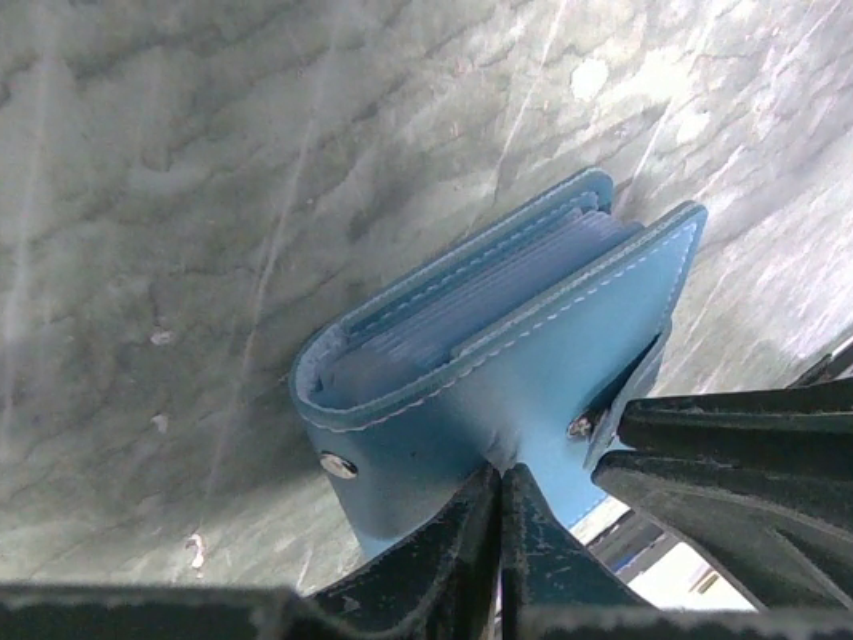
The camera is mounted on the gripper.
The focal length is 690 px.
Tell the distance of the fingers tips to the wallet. 5 centimetres
